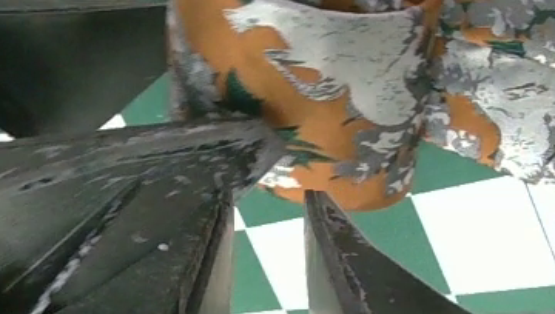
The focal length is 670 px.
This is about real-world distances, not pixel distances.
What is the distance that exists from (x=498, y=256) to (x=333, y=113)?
0.084 m

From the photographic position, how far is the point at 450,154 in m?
0.205

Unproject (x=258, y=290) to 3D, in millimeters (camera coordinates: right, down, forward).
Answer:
(-8, 54, 274)

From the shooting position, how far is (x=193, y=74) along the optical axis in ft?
0.554

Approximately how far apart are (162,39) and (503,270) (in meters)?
0.130

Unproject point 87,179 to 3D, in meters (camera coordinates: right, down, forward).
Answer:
(-0.041, 0.005, 0.144)

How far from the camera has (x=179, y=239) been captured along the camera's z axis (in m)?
0.113

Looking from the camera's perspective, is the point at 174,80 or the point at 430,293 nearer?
the point at 430,293

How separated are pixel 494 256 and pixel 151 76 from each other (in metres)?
0.124

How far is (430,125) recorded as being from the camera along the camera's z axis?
0.199 metres

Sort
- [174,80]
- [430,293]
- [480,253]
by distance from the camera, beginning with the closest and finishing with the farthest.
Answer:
[430,293]
[174,80]
[480,253]

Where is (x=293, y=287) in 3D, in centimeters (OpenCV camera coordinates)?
(0.6, 5.1, 26.3)

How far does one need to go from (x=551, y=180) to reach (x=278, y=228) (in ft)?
0.347

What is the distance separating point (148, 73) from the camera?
0.217 metres

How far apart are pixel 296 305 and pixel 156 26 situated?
12.4 centimetres

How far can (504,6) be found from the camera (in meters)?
0.168

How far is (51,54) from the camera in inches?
7.97

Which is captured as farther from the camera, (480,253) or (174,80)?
(480,253)

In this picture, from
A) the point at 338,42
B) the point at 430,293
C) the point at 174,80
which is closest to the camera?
the point at 430,293

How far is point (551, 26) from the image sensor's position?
161 millimetres

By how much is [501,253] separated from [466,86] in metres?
0.057

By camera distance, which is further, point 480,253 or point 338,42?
point 480,253

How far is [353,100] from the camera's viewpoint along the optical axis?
161 mm
